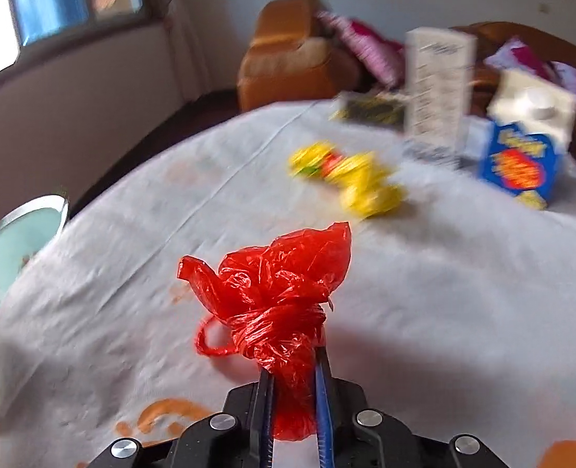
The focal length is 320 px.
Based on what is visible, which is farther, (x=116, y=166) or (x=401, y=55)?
(x=116, y=166)

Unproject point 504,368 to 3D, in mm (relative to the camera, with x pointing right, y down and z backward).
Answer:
(113, 65, -128)

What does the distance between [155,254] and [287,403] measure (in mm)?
161

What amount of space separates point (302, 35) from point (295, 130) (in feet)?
3.569

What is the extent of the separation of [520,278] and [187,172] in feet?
0.976

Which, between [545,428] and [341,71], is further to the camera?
[341,71]

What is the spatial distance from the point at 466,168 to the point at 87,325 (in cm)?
34.3

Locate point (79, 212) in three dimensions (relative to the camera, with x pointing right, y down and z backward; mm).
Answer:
(-1079, -150, -1424)

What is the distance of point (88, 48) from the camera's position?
1317 mm

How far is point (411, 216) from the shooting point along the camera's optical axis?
0.229 m

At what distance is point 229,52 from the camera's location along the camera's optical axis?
7.739ft

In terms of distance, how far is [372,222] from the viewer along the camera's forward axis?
226 millimetres

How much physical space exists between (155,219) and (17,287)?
0.134 meters

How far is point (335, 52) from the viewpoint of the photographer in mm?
1150

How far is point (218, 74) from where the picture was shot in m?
2.485

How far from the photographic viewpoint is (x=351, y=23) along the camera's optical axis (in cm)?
122.2

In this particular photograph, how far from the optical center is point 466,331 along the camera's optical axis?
150 millimetres

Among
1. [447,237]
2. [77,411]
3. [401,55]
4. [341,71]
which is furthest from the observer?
[401,55]

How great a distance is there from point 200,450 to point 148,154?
2.195m

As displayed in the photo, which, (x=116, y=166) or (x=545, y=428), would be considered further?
(x=116, y=166)

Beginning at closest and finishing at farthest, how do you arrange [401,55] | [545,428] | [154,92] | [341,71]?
[545,428]
[341,71]
[401,55]
[154,92]

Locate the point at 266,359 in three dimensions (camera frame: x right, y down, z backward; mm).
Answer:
(-7, 42, -102)

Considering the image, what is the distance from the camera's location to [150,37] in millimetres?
1832
